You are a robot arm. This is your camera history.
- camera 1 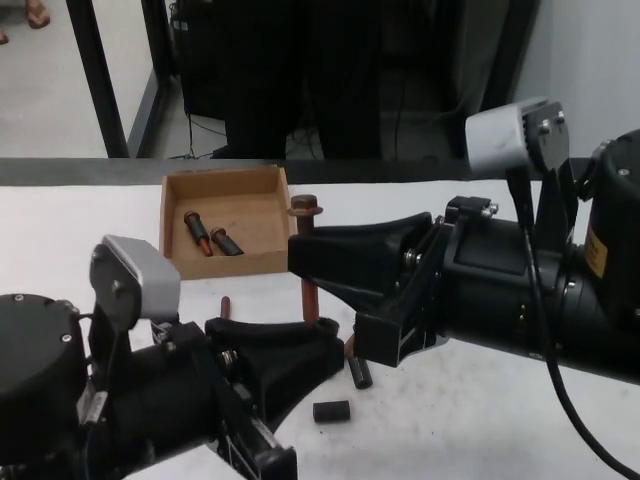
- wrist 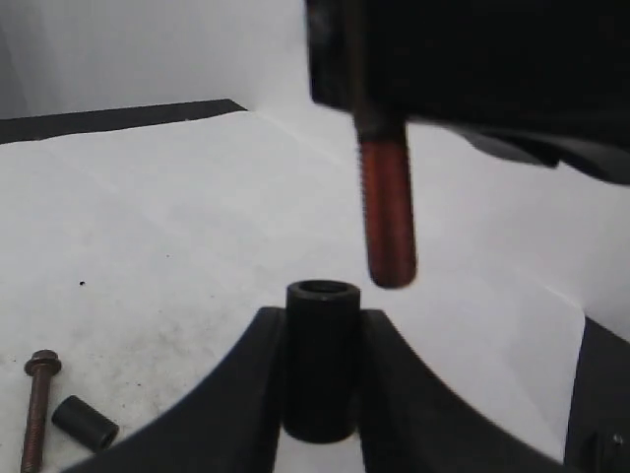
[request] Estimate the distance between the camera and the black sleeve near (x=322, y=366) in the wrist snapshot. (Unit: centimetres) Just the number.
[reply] 10.5
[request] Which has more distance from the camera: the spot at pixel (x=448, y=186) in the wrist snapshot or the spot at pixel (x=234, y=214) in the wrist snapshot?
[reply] spot at pixel (x=448, y=186) in the wrist snapshot
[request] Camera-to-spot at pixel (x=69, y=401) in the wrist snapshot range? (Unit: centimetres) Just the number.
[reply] 28.4
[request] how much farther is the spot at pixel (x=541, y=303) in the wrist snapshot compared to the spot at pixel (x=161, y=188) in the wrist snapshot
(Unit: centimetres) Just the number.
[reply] 8.6
